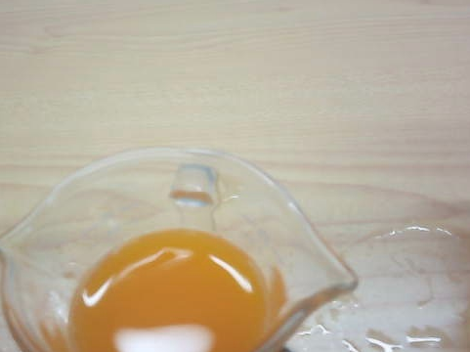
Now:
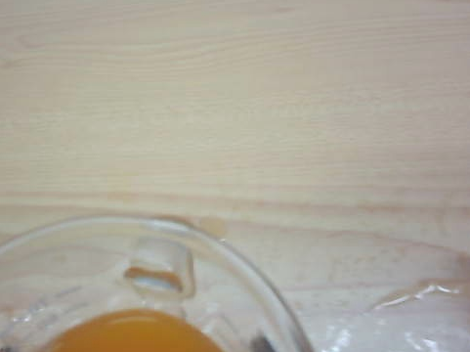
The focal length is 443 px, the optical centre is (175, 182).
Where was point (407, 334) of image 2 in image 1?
[392, 256]
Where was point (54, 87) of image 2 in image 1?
[82, 71]
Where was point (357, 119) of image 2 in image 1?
[350, 99]
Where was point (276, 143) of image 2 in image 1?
[281, 117]
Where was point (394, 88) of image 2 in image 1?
[381, 74]
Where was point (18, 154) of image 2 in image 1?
[56, 125]
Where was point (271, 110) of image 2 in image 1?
[276, 91]
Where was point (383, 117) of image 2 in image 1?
[372, 97]
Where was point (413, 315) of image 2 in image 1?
[396, 243]
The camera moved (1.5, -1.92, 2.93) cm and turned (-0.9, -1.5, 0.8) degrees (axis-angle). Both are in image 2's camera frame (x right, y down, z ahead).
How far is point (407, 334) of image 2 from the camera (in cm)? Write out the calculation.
Same point in image 1: (392, 256)
Lens distortion: small
With the camera's turn undone = (392, 256) rotated by (0.9, 1.5, -0.8) degrees = (407, 247)
Parallax in y = 247 - 334 = -87 px
Pixels from centre = 247 - 182 = 65 px
Depth = (focal length * move down - pixels from centre * move ahead) / parallax = (443 * (-1.92) - 65 * 2.93) / (-87) = (-850.56 - 190.45) / (-87) = -1041.01 / (-87) = 12.0 cm
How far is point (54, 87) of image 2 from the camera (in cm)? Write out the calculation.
Same point in image 1: (82, 71)
Lens distortion: small
With the camera's turn undone = (82, 71) rotated by (0.9, 1.5, -0.8) degrees = (92, 65)
Parallax in x = 92 - 54 = 38 px
Pixels from centre = 92 - 175 = -83 px
Depth = (focal length * move right - pixels from centre * move ahead) / parallax = (443 * 1.5 - (-83) * 2.93) / 38 = (664.5 - (-243.19)) / 38 = 907.69 / 38 = 23.9 cm
